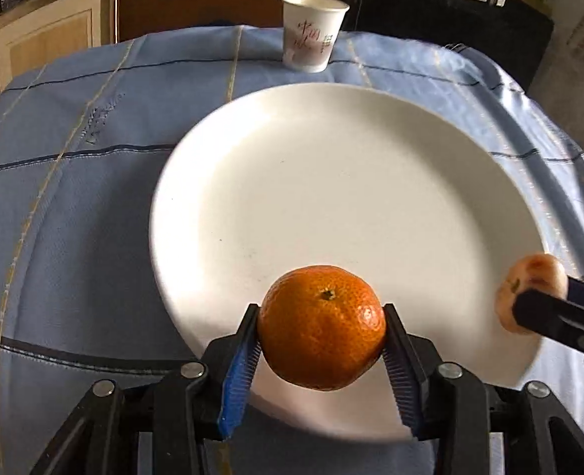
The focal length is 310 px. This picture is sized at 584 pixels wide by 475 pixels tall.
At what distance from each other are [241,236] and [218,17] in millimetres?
1061

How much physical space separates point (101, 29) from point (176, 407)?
1.190 metres

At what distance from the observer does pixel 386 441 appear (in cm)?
9.9

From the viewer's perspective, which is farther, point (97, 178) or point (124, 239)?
point (97, 178)

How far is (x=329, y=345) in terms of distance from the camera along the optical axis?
0.089 meters

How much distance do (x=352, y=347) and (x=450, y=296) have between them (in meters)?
0.113

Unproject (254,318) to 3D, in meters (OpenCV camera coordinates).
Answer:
(-0.014, 0.029, 0.108)

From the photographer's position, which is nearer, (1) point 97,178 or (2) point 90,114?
(1) point 97,178

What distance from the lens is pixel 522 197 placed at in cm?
18.8

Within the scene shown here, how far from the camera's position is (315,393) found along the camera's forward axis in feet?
0.389

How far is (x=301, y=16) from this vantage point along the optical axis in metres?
0.255

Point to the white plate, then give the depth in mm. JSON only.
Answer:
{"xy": [334, 187], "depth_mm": 209}

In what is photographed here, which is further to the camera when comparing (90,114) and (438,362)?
(90,114)

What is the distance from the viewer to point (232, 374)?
8.0cm

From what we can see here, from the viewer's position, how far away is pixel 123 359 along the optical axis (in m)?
0.136

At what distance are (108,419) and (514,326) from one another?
16.4 cm

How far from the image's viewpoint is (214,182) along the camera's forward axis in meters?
0.184

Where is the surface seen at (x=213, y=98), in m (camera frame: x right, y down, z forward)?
(-0.078, -0.133, 0.268)
